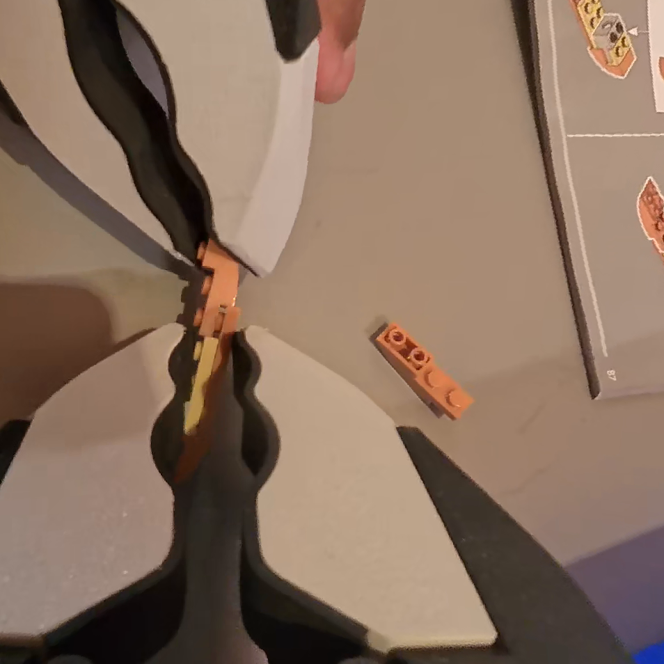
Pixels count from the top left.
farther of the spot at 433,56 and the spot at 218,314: spot at 433,56
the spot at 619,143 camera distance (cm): 22.1
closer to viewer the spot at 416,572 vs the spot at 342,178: spot at 416,572
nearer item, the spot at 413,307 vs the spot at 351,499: spot at 351,499
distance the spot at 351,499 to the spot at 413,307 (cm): 10.6
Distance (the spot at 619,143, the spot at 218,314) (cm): 16.1
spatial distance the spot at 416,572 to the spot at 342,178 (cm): 13.4
